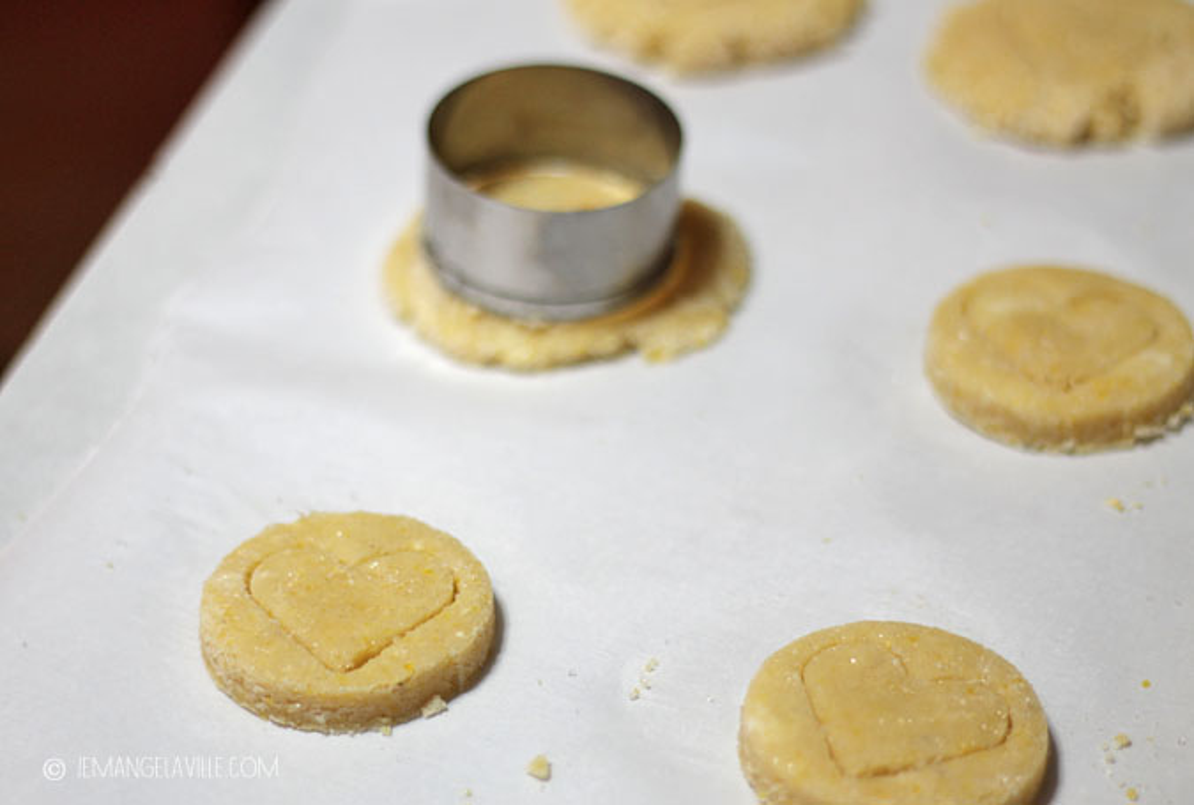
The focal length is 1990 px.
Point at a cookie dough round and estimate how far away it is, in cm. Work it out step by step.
Location: (597, 337)
Endpoints: (398, 315), (745, 287)
Size in pixels = sqrt((745 - 398)^2 + (315 - 287)^2) = 348 px
Physical size ≈ 8.6 cm
Distance from the camera = focal length * physical size / size in pixels = 1990 * 8.6 / 348 = 49.2 cm
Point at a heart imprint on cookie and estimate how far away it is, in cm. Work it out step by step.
Location: (897, 712)
Endpoints: (807, 692), (1005, 735)
Size in pixels = sqrt((1005 - 807)^2 + (735 - 692)^2) = 203 px
Physical size ≈ 4.0 cm
Distance from the camera = focal length * physical size / size in pixels = 1990 * 4.0 / 203 = 39.2 cm
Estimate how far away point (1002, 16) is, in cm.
57.7
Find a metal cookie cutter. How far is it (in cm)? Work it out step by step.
Location: (551, 236)
Endpoints: (432, 260), (674, 117)
Size in pixels = sqrt((674 - 432)^2 + (260 - 117)^2) = 281 px
Physical size ≈ 6.9 cm
Distance from the camera = focal length * physical size / size in pixels = 1990 * 6.9 / 281 = 48.9 cm
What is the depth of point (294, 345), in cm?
48.8
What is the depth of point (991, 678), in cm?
40.3
